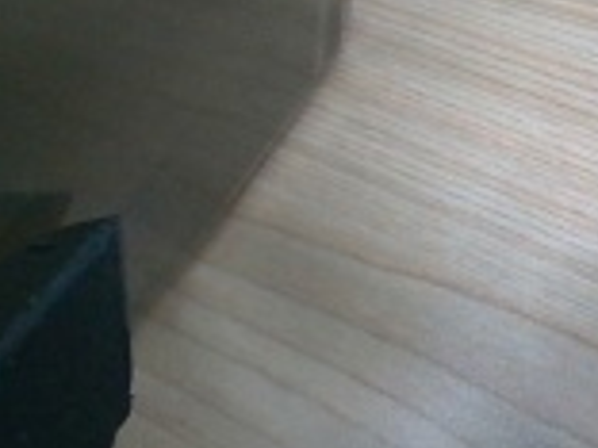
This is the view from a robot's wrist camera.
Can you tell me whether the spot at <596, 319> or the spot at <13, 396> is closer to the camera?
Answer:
spot at <13, 396>
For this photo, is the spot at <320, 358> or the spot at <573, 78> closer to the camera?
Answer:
spot at <320, 358>
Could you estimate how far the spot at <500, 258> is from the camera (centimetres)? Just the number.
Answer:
14.1
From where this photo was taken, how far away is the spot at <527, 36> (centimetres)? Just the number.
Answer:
17.4
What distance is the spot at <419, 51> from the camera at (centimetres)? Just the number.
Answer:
17.4
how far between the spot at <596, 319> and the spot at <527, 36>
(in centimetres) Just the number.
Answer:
6.9
